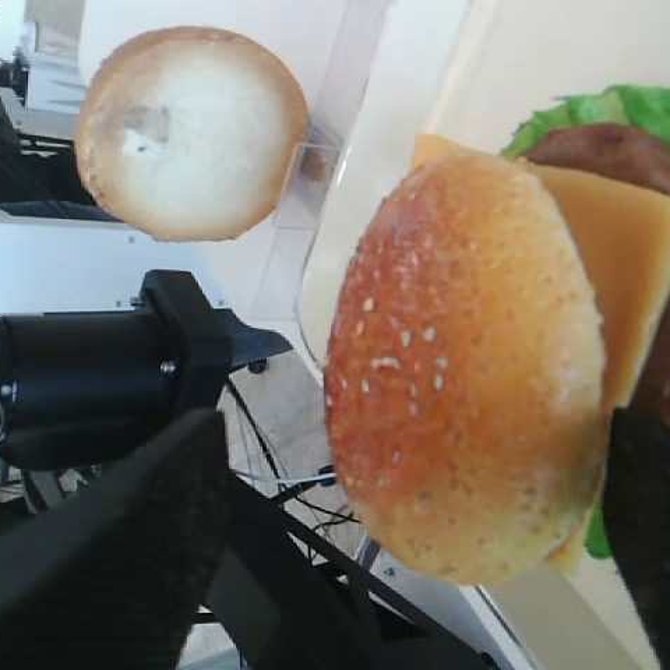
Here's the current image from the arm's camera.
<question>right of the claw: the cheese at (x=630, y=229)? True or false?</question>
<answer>true</answer>
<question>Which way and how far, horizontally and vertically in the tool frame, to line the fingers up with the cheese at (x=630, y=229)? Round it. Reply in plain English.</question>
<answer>In the end effector's frame, pointing the fingers straight at the cheese at (x=630, y=229) calls for a shift of 4 centimetres right and 3 centimetres up.</answer>
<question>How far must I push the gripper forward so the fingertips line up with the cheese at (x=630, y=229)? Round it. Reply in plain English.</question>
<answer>Counting only the direction the gripper points, the cheese at (x=630, y=229) is ahead of the jaw tips by 3 centimetres.</answer>
